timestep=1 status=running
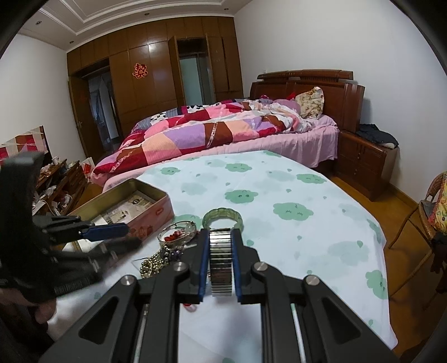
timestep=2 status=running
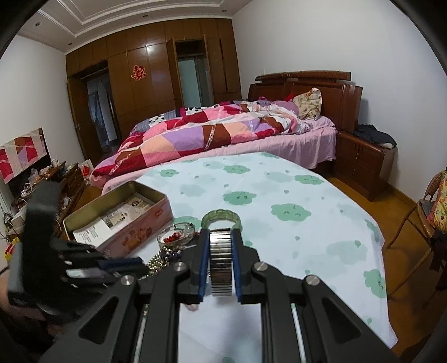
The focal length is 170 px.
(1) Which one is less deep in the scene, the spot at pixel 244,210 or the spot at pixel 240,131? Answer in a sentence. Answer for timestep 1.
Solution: The spot at pixel 244,210 sits closer.
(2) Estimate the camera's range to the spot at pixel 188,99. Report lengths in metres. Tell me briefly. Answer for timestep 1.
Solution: Around 3.581 m.
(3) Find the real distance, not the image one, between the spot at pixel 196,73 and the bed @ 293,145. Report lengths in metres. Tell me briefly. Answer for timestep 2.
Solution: Straight line: 3.486 m.
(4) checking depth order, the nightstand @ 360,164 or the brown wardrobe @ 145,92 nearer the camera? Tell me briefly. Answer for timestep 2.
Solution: The nightstand, I think.
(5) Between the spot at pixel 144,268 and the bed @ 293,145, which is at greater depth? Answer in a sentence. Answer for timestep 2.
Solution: The bed @ 293,145 is farther.
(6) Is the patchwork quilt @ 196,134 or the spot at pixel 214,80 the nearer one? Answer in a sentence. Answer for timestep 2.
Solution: The patchwork quilt @ 196,134 is closest.
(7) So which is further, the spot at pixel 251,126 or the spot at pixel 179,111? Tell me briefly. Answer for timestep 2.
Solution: Probably the spot at pixel 179,111.
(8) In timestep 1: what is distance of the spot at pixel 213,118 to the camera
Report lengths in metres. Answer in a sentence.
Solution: Its depth is about 1.224 m.
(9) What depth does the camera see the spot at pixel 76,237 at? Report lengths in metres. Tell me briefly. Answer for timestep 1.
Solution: 0.142 m from the camera.
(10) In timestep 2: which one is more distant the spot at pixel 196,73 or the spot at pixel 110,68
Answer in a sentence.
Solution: The spot at pixel 196,73 is more distant.
